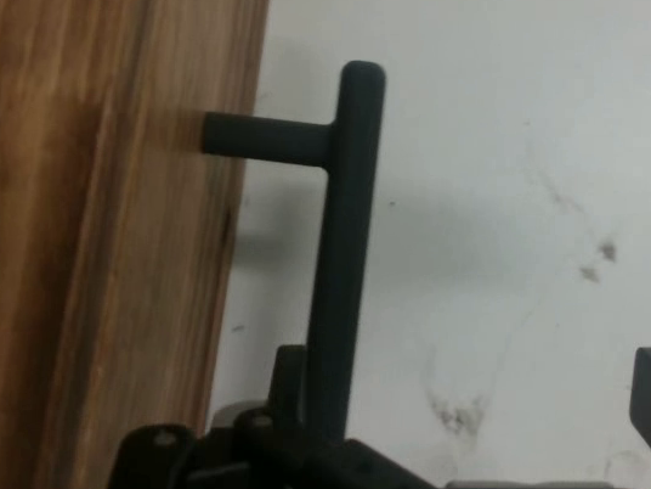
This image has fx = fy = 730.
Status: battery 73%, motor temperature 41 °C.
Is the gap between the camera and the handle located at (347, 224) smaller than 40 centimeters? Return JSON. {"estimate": true}
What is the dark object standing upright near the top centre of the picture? A black bar handle
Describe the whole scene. A black bar handle sticks out from a brown wooden surface on the left. Behind it is a pale surface with a few dark smudges and scuffs. Dark gripper parts show along the bottom and at the right edge.
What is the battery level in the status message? The battery level is 73%.
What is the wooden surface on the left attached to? A black bar handle
